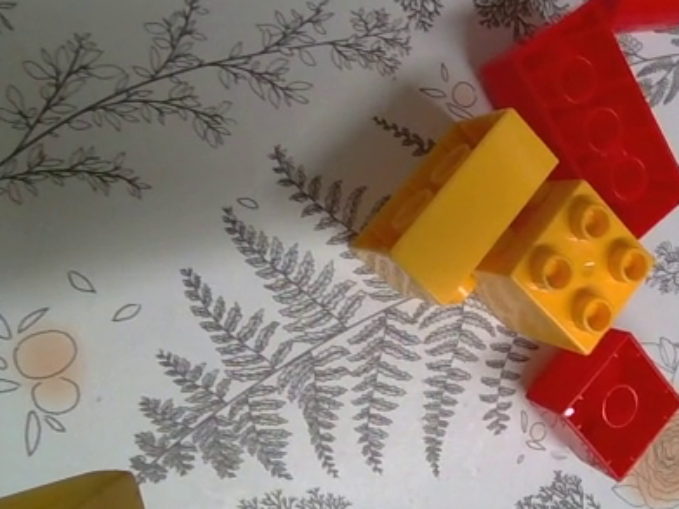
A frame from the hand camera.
**Question:** Which is closer to the fingertips of the gripper in this image, the square yellow brick at pixel 570,266 or the long red brick at pixel 587,118?
**Answer:** square yellow brick

**Question:** Does the small red brick at pixel 606,402 sit left of your fingertips? Yes or no?
**Answer:** no

**Question:** The long yellow brick at pixel 455,205 is the destination. Which way should the square yellow brick at pixel 570,266 be pushed: left or right?
**Answer:** left

**Question:** Using the long yellow brick at pixel 455,205 as the origin, is the small red brick at pixel 606,402 up or down along the image's vertical axis?
**Answer:** down

**Question:** After the gripper moves 5 cm in its pointing direction, are the fingertips short of the point level with the small red brick at pixel 606,402? Yes or no?
**Answer:** yes

